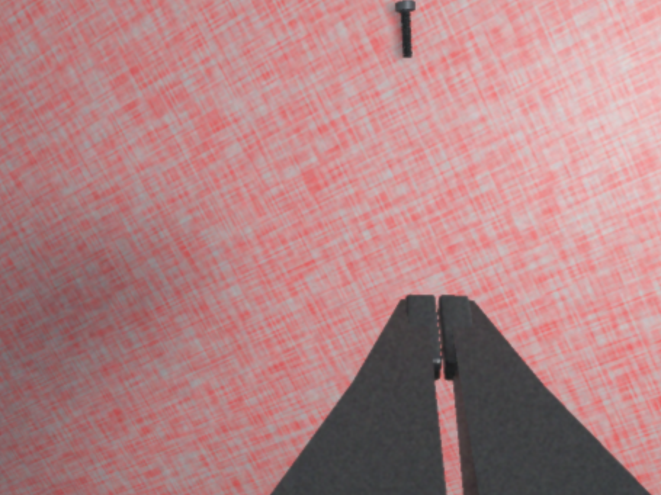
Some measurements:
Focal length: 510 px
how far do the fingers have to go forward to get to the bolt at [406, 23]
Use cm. 30 cm
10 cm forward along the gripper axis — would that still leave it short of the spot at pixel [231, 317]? Yes
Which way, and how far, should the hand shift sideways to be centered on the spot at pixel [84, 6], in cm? 27 cm to the left
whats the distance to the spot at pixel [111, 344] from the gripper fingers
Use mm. 448 mm
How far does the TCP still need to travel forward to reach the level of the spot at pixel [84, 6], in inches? 13 in
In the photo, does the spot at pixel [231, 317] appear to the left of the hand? Yes
